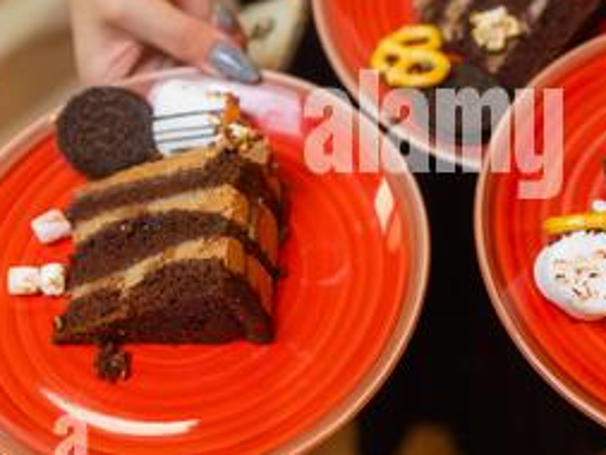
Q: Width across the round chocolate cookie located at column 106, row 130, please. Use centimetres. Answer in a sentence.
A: To fit around the round chocolate cookie located at column 106, row 130, the fingers should spread 4.3 cm.
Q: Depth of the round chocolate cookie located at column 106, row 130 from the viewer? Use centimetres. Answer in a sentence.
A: The estimated depth of the round chocolate cookie located at column 106, row 130 from the camera is 75.3 cm.
